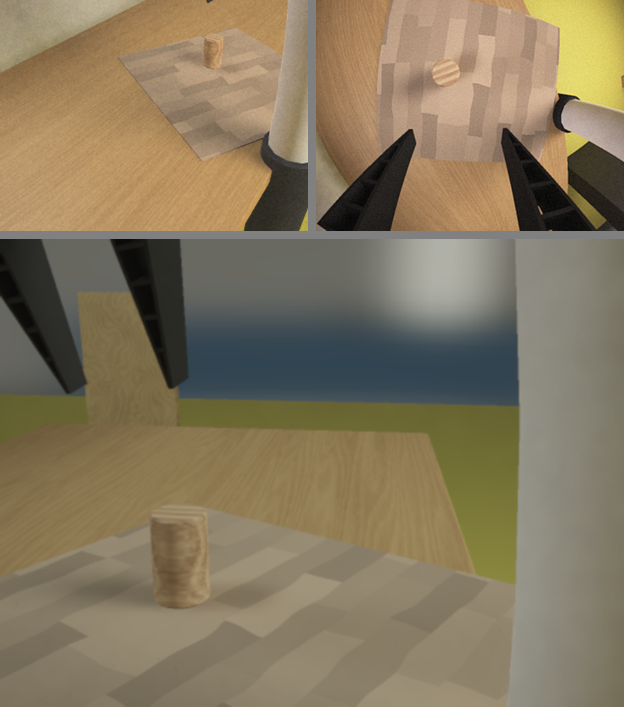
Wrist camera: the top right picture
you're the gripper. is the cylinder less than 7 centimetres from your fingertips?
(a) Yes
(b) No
b
